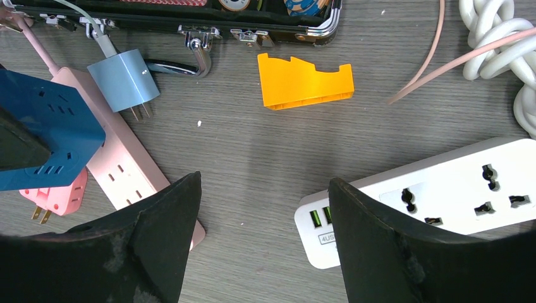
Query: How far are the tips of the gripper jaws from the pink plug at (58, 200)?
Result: 242 mm
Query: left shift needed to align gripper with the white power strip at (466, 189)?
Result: No
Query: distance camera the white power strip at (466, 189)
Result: 171 mm
